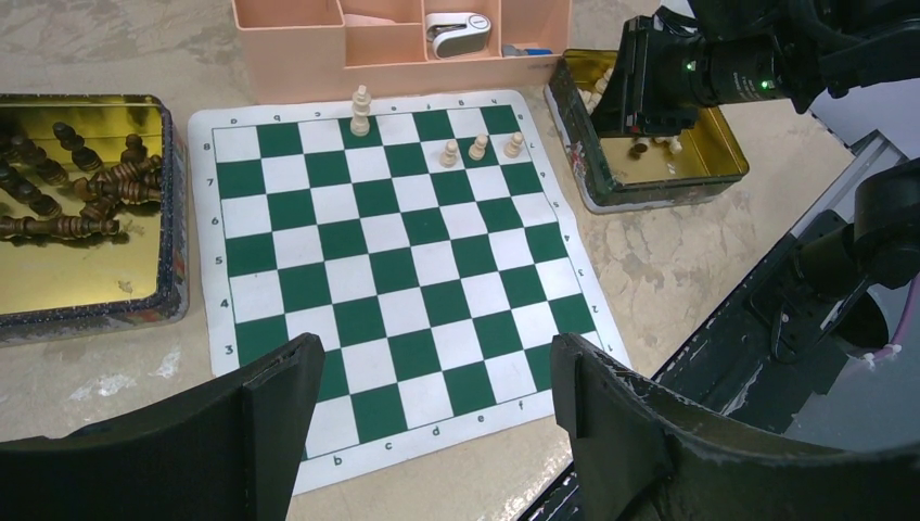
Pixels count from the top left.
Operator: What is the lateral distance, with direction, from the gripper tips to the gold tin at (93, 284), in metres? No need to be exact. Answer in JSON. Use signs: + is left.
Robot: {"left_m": 0.27}
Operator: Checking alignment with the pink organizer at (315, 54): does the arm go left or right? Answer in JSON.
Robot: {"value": "left"}
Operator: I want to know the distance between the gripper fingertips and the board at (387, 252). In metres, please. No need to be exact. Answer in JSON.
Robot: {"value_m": 0.27}
